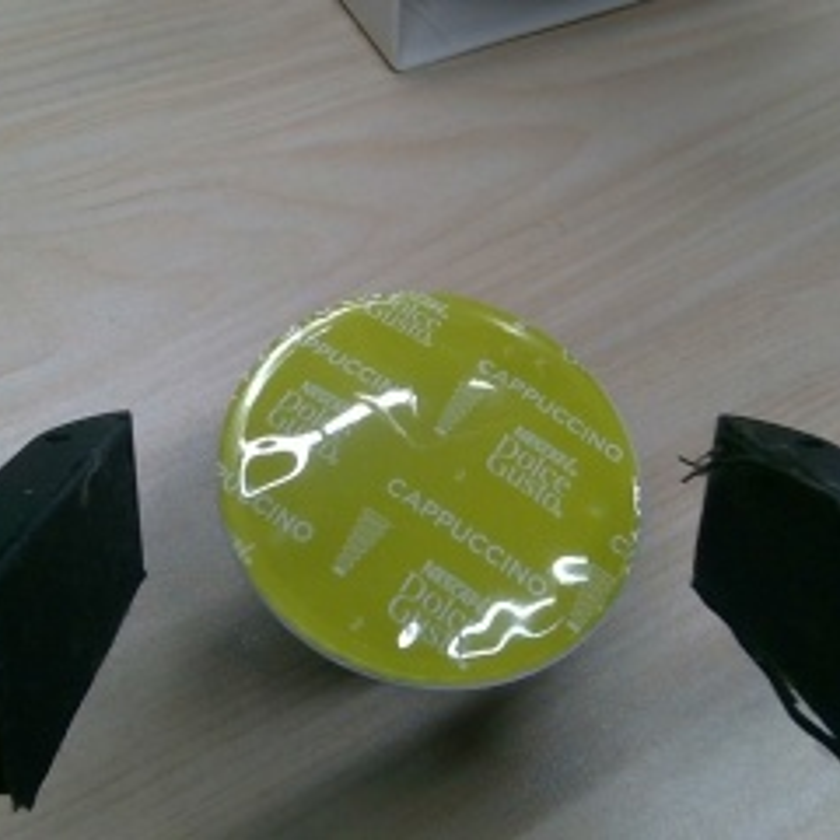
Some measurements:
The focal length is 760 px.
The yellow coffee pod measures 52 mm across.
